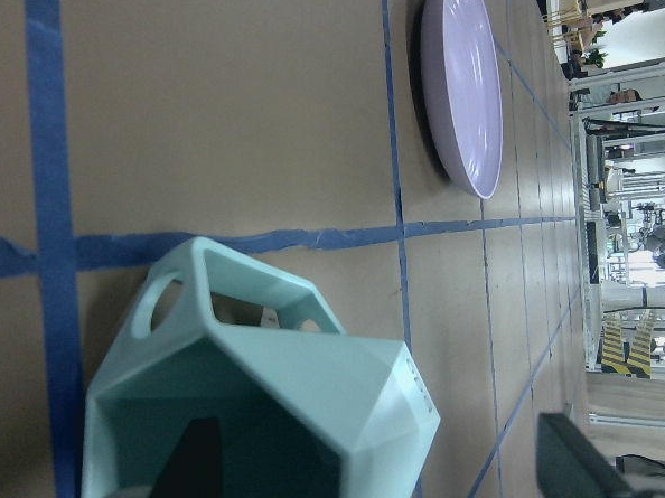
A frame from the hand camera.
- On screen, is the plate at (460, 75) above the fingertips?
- Yes.
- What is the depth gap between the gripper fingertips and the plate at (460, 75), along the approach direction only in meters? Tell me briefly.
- 0.352 m more.
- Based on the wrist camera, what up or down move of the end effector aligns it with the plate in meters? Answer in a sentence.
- Nudge it 0.174 m up.
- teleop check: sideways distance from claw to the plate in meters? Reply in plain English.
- 0.103 m to the right to line up with the plate.
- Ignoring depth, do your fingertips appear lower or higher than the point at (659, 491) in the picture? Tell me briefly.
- The fingertips are higher in the picture.
